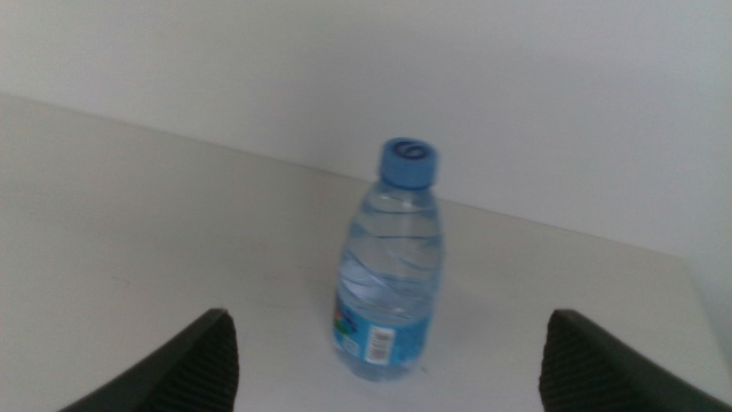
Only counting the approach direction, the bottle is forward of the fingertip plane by 164 millimetres.
